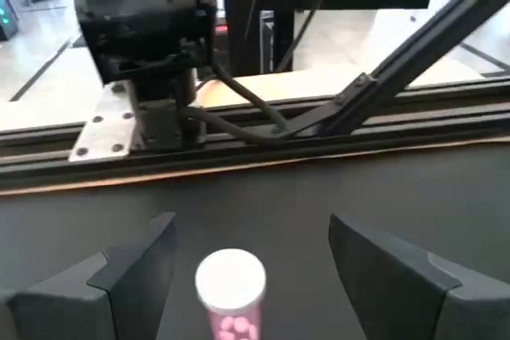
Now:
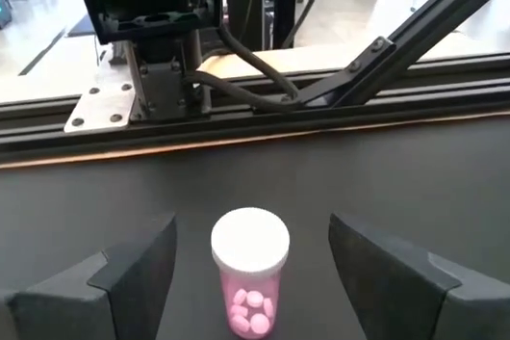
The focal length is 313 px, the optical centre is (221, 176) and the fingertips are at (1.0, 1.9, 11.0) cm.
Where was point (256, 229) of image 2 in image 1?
[236, 270]
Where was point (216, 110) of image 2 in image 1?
[210, 139]
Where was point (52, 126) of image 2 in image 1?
[57, 153]
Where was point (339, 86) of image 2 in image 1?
[324, 118]
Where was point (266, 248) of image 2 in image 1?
[245, 286]
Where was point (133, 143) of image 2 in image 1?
[133, 171]
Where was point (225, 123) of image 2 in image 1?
[219, 152]
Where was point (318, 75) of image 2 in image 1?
[310, 103]
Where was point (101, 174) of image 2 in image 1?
[103, 200]
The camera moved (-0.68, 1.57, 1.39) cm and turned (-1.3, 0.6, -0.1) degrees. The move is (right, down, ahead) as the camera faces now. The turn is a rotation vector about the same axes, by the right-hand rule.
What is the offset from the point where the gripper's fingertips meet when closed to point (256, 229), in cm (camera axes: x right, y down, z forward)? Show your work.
Same point in image 1: (236, 270)
Lens distortion: small
With the camera's turn undone = (236, 270) rotated by (1.3, -0.6, 0.1) degrees = (232, 262)
Shift in y = 262 - 229 = 33 px
Pixels from centre = 262 - 176 = 86 px
Depth = (focal length * move down - pixels from centre * move ahead) / shift = (313 * 1.57 - 86 * 1.39) / 33 = (491.41 - 119.54) / 33 = 371.87 / 33 = 11.3 cm
Right of the camera = (x - centre x) * depth / focal length = (256 - 221) * 11.3 / 313 = 1.3 cm
Down from the camera = (y - centre y) * depth / focal length = (229 - 176) * 11.3 / 313 = 1.9 cm
Offset = (right, down, depth) - fingertips = (1.3, 1.9, 11.3) - (1.0, 1.9, 11.0) = (0.3, 0.0, 0.3) cm
Would the fingertips close on that exact spot? yes
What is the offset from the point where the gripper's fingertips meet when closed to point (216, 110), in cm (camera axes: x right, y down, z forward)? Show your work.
Same point in image 1: (210, 139)
Lens distortion: small
With the camera's turn undone = (210, 139) rotated by (1.3, -0.6, 0.1) degrees = (207, 132)
Shift in y = 132 - 110 = 22 px
Pixels from centre = 132 - 176 = -44 px
Depth = (focal length * move down - pixels from centre * move ahead) / shift = (313 * 1.57 - (-44) * 1.39) / 22 = (491.41 - (-61.16)) / 22 = 552.57 / 22 = 25.1 cm
Right of the camera = (x - centre x) * depth / focal length = (216 - 221) * 25.1 / 313 = -0.4 cm
Down from the camera = (y - centre y) * depth / focal length = (110 - 176) * 25.1 / 313 = -5.3 cm
Offset = (right, down, depth) - fingertips = (-0.4, -5.3, 25.1) - (1.0, 1.9, 11.0) = (-1.4, -7.2, 14.1) cm
Would the fingertips close on that exact spot? no
